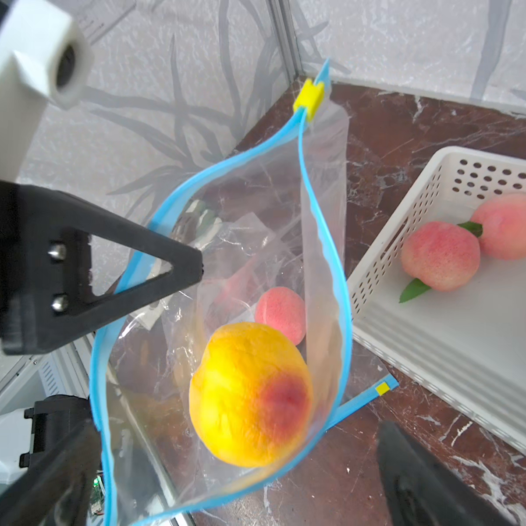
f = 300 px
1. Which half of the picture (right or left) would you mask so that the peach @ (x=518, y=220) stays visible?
Left
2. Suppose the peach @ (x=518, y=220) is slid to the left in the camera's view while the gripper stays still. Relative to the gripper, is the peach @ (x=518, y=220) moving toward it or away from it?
Toward it
